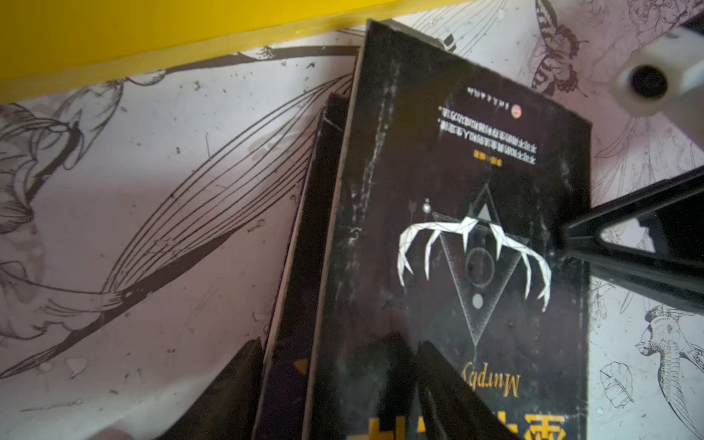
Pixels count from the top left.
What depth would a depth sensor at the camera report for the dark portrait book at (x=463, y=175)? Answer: approx. 0.116 metres
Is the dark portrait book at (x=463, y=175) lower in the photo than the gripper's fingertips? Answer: no
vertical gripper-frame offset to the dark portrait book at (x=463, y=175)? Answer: up by 0.051 metres
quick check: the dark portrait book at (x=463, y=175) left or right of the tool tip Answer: right
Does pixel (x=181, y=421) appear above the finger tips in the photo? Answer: no
